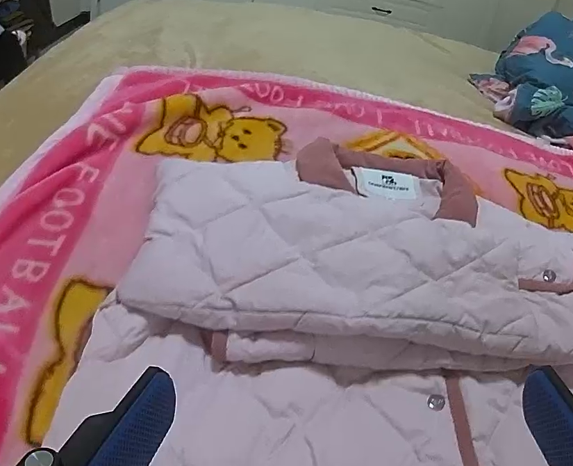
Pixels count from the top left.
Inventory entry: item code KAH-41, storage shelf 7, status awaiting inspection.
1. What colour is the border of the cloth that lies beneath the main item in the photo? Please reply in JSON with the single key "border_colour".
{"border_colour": "pink"}
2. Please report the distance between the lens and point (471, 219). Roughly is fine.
around 0.49 metres
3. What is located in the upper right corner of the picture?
It is a crumpled blue fabric item with some pink and green patches.
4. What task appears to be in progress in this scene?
A garment appears to be in the process of being folded.
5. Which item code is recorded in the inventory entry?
Item code KAH-41
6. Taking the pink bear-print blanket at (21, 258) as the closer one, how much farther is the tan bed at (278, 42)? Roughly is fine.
around 0.72 metres
